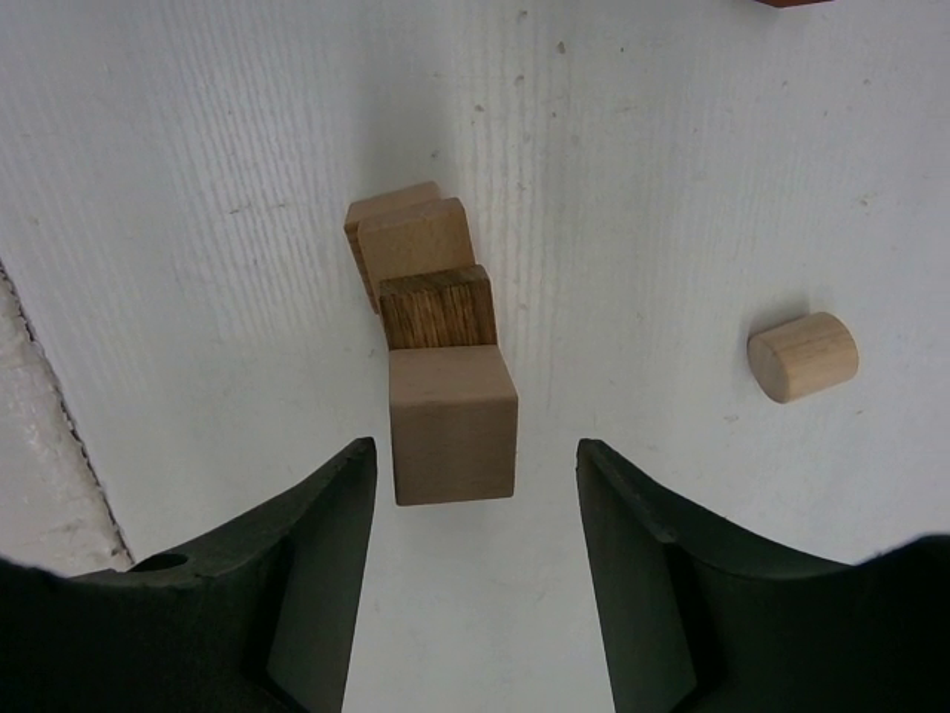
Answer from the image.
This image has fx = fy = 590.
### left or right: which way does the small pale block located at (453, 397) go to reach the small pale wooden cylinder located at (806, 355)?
Right.

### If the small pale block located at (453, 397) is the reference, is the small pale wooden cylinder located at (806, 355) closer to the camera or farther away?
Farther.

